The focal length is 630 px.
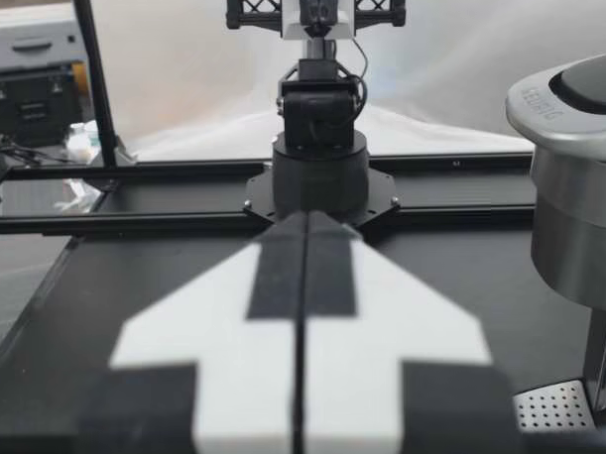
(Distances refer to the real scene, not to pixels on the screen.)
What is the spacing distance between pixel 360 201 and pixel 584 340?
0.309 meters

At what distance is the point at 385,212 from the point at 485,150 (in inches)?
11.91

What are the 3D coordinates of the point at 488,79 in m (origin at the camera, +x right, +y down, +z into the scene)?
(0.290, -0.231, 0.993)

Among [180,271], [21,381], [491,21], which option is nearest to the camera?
[21,381]

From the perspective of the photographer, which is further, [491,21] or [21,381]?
[491,21]

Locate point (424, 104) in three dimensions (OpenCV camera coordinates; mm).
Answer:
(204, -205, 1062)

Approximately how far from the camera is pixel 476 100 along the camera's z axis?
101.9 cm

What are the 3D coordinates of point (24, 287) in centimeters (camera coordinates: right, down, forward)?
(-31.6, 6.9, 71.1)

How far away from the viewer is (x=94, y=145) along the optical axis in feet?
3.648

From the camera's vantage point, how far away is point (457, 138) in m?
1.062

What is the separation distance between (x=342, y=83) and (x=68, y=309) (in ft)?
1.262

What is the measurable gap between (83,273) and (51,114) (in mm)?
1766

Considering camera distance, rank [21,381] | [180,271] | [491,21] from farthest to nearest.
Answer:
[491,21]
[180,271]
[21,381]

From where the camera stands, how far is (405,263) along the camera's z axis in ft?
2.425

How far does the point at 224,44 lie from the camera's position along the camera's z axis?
1011 mm

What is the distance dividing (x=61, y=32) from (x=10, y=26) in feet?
0.577

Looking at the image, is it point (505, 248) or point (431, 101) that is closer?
point (505, 248)

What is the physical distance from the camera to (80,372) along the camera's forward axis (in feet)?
1.894

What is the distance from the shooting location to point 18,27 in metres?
2.272

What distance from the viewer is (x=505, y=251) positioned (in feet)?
2.498

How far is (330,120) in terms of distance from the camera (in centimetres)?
72.3

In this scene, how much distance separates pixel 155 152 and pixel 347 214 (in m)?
0.440

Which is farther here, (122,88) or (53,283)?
(122,88)
